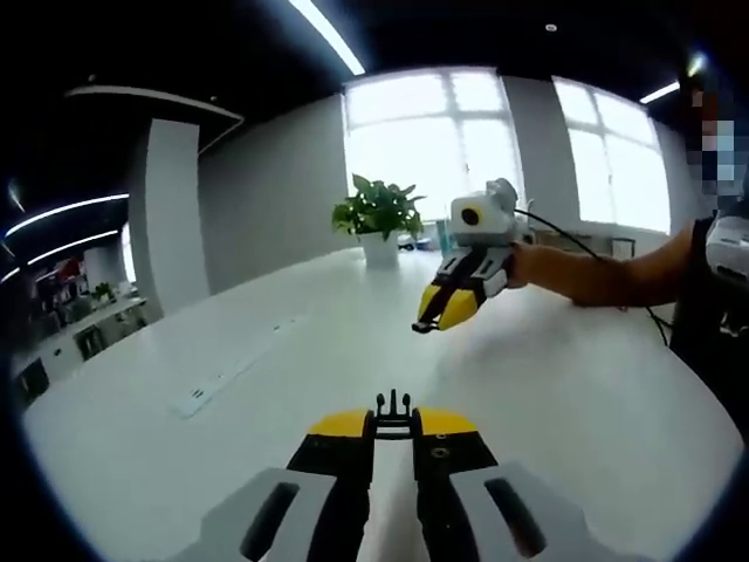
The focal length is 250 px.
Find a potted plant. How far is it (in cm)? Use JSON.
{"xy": [380, 210], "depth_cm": 85.3}
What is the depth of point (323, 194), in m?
2.322
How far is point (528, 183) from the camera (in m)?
1.878
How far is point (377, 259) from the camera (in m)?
0.958
